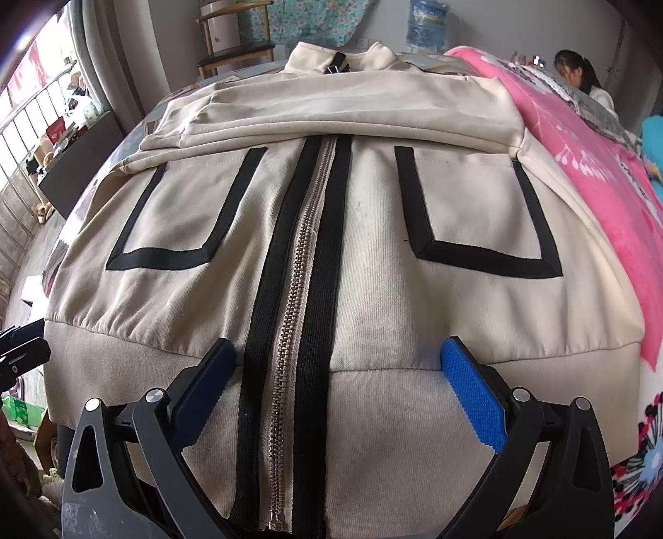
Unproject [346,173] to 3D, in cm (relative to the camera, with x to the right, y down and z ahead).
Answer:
(0.6, -6.9, 16.7)

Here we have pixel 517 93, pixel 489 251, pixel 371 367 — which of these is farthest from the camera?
pixel 517 93

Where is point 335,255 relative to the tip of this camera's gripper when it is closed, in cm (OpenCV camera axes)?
(-0.2, -4.6, 0.5)

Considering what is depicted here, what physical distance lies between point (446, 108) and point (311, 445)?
0.281 metres

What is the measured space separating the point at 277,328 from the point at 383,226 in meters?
0.078

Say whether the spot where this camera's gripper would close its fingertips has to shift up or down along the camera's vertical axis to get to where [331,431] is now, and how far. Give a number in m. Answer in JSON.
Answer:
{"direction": "down", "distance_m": 0.029}

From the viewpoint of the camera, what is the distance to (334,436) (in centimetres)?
8.9

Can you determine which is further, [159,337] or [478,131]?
[478,131]

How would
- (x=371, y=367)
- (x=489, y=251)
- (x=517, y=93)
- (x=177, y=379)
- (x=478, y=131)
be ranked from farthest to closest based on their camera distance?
1. (x=517, y=93)
2. (x=478, y=131)
3. (x=489, y=251)
4. (x=371, y=367)
5. (x=177, y=379)

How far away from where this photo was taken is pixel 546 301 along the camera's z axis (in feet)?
0.377

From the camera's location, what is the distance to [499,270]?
0.127 metres

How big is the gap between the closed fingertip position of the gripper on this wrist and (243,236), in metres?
0.082

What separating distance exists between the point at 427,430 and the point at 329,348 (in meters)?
0.057

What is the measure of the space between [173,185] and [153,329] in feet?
0.418

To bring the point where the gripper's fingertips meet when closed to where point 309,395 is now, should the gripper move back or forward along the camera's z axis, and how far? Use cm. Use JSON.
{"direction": "back", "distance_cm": 3.1}

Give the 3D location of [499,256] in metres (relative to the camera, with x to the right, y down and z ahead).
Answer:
(0.097, -0.010, 0.131)

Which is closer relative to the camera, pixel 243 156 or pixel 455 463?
pixel 455 463

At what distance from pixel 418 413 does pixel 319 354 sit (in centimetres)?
5.1

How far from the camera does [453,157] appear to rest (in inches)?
7.08

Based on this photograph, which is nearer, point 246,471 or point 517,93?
point 246,471

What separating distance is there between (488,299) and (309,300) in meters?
0.094

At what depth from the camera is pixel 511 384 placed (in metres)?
0.096

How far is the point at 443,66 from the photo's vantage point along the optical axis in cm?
33.8

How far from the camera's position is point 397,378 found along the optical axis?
0.332 feet

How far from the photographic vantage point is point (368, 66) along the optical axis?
1.001 feet

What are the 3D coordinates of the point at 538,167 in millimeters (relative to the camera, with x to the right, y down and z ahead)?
(175, -93, 157)

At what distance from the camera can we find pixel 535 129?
24.4 centimetres
